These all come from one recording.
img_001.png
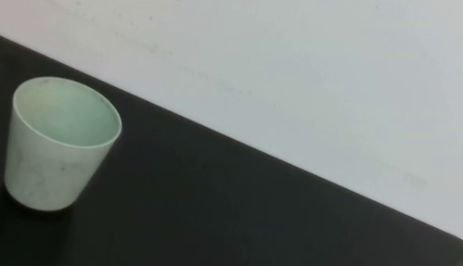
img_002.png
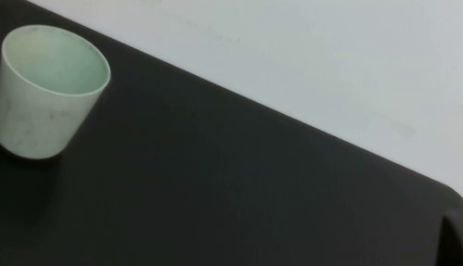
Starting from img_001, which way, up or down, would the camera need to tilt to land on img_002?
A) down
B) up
A) down
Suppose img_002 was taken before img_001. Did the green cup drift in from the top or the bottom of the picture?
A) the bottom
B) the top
B) the top
